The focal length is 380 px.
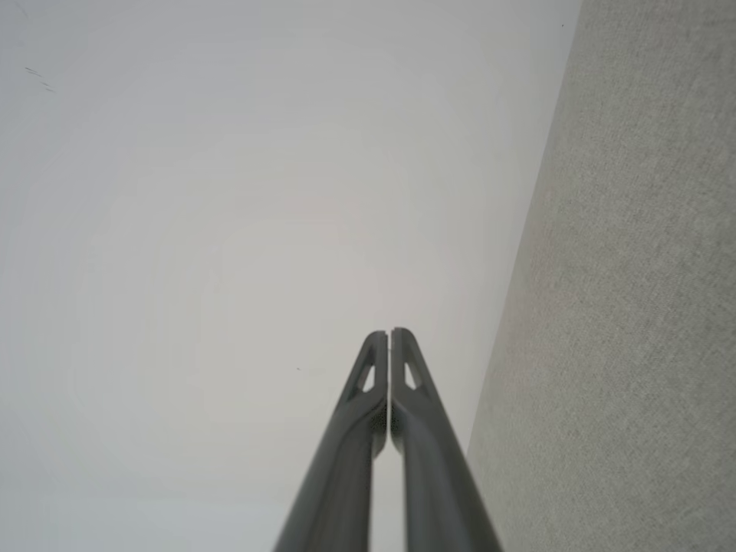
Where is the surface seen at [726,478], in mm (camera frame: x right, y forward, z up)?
(143, 138, -81)

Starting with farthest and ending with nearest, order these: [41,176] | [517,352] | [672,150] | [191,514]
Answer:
[191,514] > [41,176] > [517,352] > [672,150]

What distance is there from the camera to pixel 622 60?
214mm

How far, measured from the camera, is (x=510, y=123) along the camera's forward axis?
50.8cm

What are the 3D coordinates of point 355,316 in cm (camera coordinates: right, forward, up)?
(-2.1, 65.6, -7.0)

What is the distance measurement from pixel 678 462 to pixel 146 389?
0.795 meters

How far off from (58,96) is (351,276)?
0.459 metres

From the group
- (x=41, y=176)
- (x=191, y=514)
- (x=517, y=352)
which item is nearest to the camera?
(x=517, y=352)

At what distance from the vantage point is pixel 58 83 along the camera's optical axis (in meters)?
0.469

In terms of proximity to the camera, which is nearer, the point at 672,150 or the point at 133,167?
the point at 672,150

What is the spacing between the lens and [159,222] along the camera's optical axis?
563mm

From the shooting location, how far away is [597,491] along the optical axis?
0.222 metres

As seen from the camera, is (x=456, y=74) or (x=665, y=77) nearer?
(x=665, y=77)

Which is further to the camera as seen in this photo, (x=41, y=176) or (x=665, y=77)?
(x=41, y=176)

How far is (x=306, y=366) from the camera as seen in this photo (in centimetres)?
70.6

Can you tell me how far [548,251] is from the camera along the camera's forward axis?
31.1cm

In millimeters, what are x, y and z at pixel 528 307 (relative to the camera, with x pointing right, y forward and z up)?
(154, 354, -30)

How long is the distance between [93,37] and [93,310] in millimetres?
411

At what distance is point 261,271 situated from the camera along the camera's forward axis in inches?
23.99

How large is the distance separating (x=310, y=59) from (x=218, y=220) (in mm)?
260

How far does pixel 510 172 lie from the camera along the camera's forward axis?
54.1 centimetres

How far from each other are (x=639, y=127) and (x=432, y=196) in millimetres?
366

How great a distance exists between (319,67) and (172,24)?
179 mm
